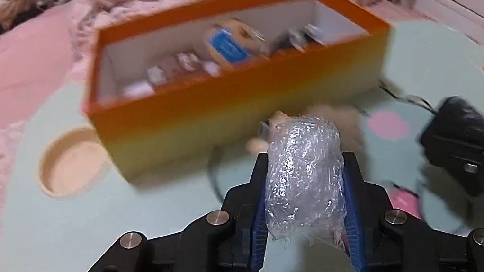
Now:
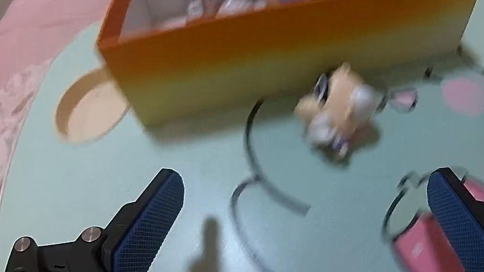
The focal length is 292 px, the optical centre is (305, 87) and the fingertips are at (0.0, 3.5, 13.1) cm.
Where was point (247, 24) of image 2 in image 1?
[206, 88]
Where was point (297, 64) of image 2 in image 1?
[245, 114]
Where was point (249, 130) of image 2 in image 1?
[211, 172]
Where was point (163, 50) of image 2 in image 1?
[137, 114]
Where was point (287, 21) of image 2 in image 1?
[237, 82]
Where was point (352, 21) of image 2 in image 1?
[287, 75]
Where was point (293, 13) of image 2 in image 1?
[241, 75]
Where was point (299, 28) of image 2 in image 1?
[245, 87]
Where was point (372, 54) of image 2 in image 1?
[305, 100]
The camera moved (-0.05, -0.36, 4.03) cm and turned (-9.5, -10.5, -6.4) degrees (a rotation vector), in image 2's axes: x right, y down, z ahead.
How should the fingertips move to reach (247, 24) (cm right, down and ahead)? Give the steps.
Same point in image 1: (206, 88)
Lens distortion: too large to triangulate
Depth ≈ 13.4 cm
Right of the camera = (x - centre x) × depth / focal length = (247 - 305) × 13.4 / 292 = -2.7 cm
Down from the camera = (y - centre y) × depth / focal length = (24 - 87) × 13.4 / 292 = -2.9 cm
From the fingertips = (right, down, depth) - fingertips = (-2.7, -2.9, 13.4) - (0.0, 3.5, 13.1) = (-2.7, -6.4, 0.3) cm
Would the fingertips close on that exact spot? no
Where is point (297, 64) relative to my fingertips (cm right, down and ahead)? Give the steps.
Same point in image 1: (245, 114)
Lens distortion: small
Corrected for the turn = (245, 114) rotated by (9.5, 10.5, 6.4) degrees = (299, 62)
Shift in x = 299 - 297 = 2 px, too small to triangulate
Depth ≈ 16.4 cm
Right of the camera = (x - centre x) × depth / focal length = (297 - 305) × 16.4 / 292 = -0.4 cm
Down from the camera = (y - centre y) × depth / focal length = (64 - 87) × 16.4 / 292 = -1.3 cm
From the fingertips = (right, down, depth) - fingertips = (-0.4, -1.3, 16.4) - (0.0, 3.5, 13.1) = (-0.4, -4.8, 3.3) cm
Would the fingertips close on that exact spot? no
